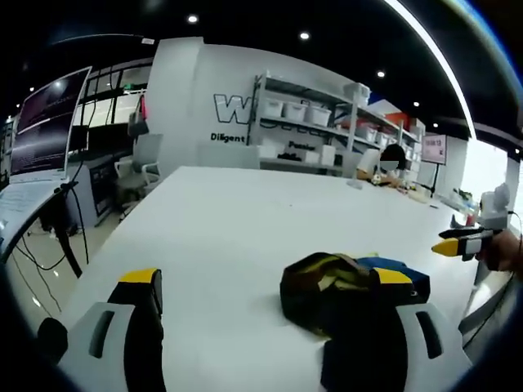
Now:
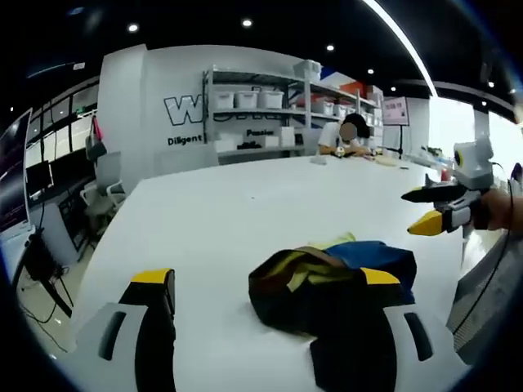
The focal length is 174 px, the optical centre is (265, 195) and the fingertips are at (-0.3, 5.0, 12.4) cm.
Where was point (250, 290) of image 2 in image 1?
[282, 282]
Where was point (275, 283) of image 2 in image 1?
[306, 279]
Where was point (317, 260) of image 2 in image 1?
[347, 266]
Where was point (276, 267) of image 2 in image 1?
[310, 266]
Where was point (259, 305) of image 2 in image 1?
[286, 298]
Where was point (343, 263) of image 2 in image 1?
[368, 272]
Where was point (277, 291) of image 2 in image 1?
[306, 288]
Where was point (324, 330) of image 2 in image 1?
[340, 332]
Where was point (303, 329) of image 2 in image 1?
[321, 327]
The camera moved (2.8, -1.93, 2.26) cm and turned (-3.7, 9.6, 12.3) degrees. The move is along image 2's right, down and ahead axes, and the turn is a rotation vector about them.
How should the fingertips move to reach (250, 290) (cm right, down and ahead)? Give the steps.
In image 1: (282, 282)
Lens distortion: too large to triangulate
Depth by eye ~ 18.5 cm
Right of the camera ~ -1.8 cm
Down from the camera ~ 11.3 cm
From the fingertips = (right, down, depth) - fingertips = (-1.8, 11.3, 18.5) - (-0.3, 5.0, 12.4) = (-1.5, 6.3, 6.1) cm
Between the fingers? no
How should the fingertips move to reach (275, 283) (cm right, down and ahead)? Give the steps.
In image 1: (306, 279)
Lens distortion: small
Without the rotation = (306, 279) rotated by (3.7, -9.6, -12.3) degrees = (290, 256)
Shift in y = 256 - 283 = -27 px
Pixels from centre = 256 - 195 = 61 px
Depth = (focal length * move down - pixels from centre * move ahead) / shift = (174 * (-1.93) - 61 * 2.26) / (-27) = (-335.82 - 137.86) / (-27) = -473.68 / (-27) = 17.5 cm
Right of the camera ~ 1.1 cm
Down from the camera ~ 9.7 cm
From the fingertips = (right, down, depth) - fingertips = (1.1, 9.7, 17.5) - (-0.3, 5.0, 12.4) = (1.4, 4.7, 5.1) cm
Between the fingers? no
